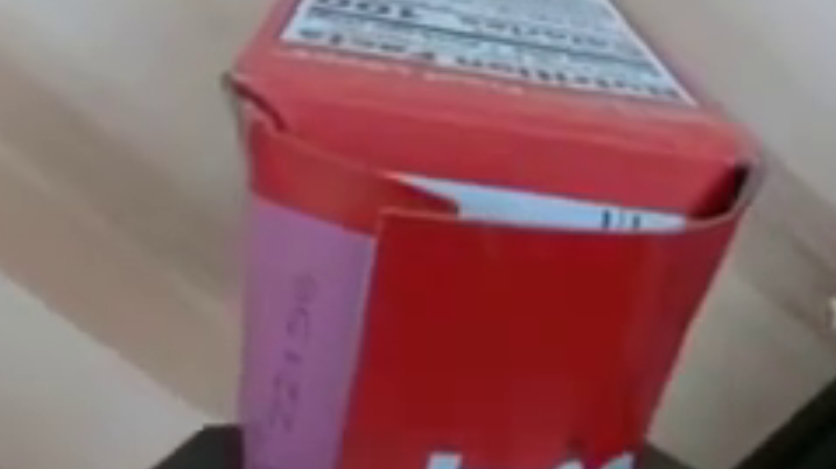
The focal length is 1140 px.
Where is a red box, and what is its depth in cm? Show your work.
Position in the image: (470, 386)
Endpoints: (237, 394), (657, 396)
Apparent size = √((657 − 237)² + (396 − 394)²) = 420 px
Physical size ≈ 3.2 cm
Distance = focal length × physical size / apparent size = 1140 × 3.2 / 420 = 8.7 cm
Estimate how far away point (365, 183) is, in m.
0.076
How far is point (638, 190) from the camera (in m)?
0.077
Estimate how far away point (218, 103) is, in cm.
20.8
